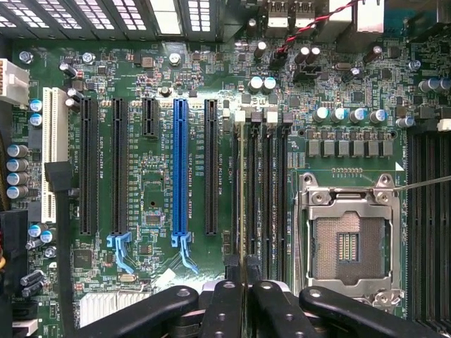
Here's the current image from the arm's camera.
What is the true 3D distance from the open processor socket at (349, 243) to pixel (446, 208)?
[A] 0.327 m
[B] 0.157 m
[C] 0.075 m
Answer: C
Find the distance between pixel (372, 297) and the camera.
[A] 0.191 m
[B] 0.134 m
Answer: A
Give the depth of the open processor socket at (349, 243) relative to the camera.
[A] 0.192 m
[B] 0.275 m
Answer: A
